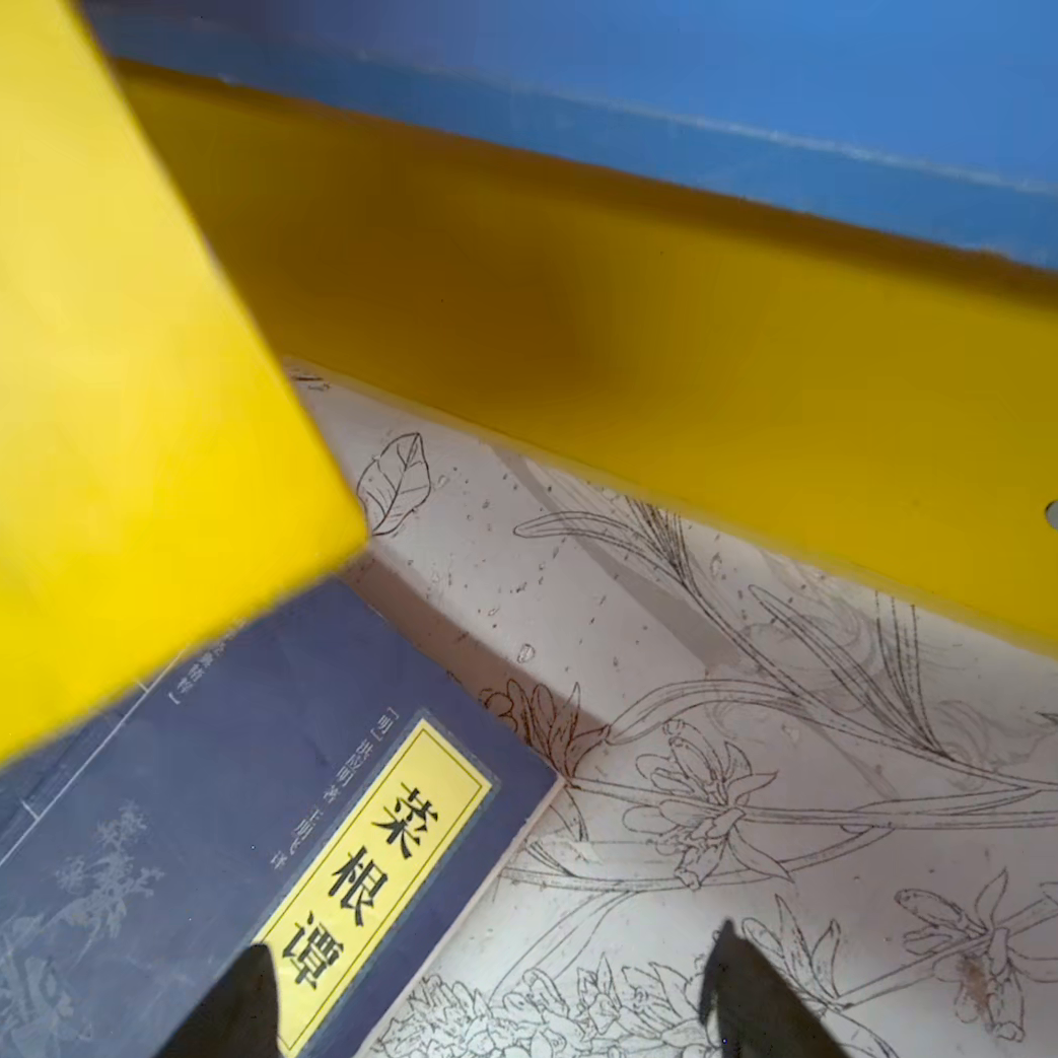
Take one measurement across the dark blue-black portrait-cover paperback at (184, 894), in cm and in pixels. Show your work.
Real span ≈ 12.7 cm
Edge pixels: (46, 777), (363, 1045)
Span in pixels = √((363 - 46)² + (1045 - 777)²) = 415 px
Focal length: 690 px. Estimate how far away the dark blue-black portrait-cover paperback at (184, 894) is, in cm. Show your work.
Distance from the camera = focal length × real span / span in pixels = 690 × 12.7 / 415 = 21.1 cm
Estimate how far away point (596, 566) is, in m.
0.238
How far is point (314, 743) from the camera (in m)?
0.214
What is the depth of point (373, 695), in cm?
21.5
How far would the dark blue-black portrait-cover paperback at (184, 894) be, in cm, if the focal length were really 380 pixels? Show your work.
Distance from the camera = focal length × real span / span in pixels = 380 × 12.7 / 415 = 11.6 cm
